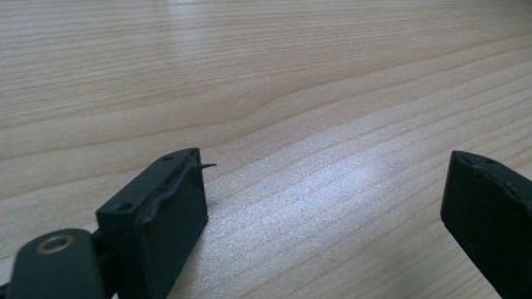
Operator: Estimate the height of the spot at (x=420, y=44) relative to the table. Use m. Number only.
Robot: 0.000
